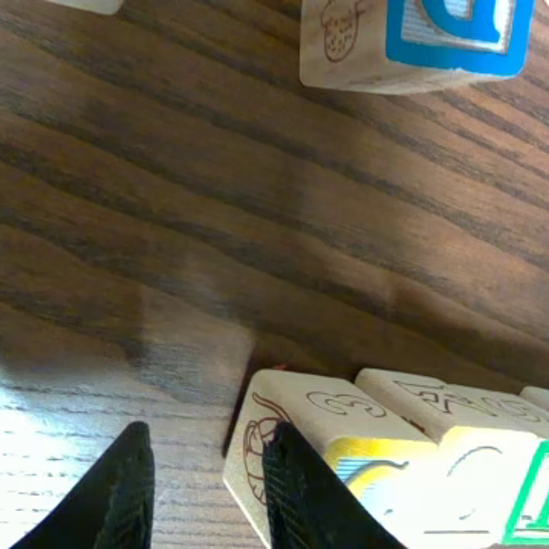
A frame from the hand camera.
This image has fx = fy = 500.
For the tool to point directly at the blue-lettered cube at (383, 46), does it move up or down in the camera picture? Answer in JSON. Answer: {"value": "up"}
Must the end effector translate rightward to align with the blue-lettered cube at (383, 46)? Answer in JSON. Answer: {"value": true}
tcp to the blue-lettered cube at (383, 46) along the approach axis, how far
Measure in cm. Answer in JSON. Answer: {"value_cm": 1.8}
